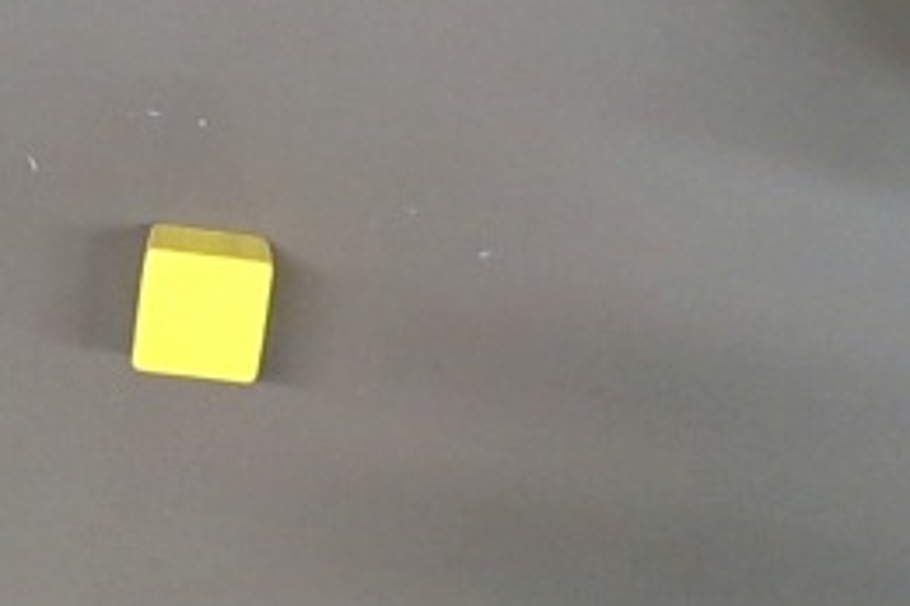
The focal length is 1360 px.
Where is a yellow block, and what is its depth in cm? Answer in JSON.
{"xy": [204, 281], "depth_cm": 52.9}
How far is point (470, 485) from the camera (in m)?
0.597
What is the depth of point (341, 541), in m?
0.600
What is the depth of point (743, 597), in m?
0.611
